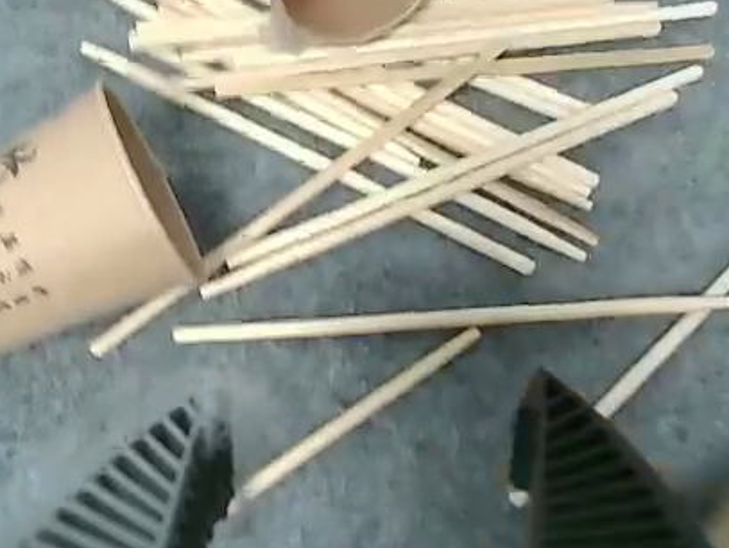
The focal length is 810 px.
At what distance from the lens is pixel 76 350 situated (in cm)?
28.3

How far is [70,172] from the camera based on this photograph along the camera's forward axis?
22.9 cm

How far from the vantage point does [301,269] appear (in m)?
0.298

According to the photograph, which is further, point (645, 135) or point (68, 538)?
point (645, 135)

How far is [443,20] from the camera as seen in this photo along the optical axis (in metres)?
0.325

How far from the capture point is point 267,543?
0.268 metres

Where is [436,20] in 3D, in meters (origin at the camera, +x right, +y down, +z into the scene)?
(0.028, -0.101, 0.325)

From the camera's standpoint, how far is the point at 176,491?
10.1 cm

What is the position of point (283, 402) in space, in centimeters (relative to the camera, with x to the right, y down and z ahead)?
(-2.8, 4.5, 28.2)

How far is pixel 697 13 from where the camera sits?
34.1 cm

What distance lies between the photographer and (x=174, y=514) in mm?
97

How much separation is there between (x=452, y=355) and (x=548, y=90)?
4.48 inches

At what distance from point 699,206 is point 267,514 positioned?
0.641 feet

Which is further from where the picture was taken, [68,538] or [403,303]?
[403,303]

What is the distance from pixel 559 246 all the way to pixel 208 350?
0.438 ft

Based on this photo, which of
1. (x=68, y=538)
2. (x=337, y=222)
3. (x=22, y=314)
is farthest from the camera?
(x=337, y=222)

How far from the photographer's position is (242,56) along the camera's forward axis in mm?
313

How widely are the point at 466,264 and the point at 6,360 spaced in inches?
6.71

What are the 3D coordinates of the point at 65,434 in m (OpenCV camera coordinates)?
(-0.103, 0.056, 0.273)

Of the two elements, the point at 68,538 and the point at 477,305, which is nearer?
the point at 68,538

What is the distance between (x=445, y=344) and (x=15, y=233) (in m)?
0.149

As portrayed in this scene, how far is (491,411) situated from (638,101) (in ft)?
0.435

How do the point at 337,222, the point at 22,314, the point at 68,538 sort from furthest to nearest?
the point at 337,222
the point at 22,314
the point at 68,538
